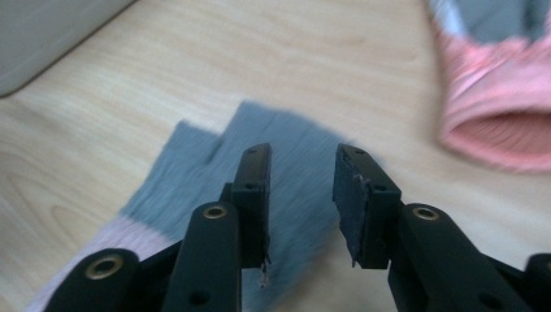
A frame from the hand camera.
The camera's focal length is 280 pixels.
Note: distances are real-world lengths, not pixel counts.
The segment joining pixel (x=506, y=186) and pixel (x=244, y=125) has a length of sixteen centimetres.
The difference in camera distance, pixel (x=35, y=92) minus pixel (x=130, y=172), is five centimetres.
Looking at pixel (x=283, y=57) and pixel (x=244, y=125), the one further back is pixel (x=283, y=57).
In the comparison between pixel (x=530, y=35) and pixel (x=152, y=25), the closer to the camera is pixel (x=530, y=35).
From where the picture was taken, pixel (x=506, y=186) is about sixteen centimetres away.
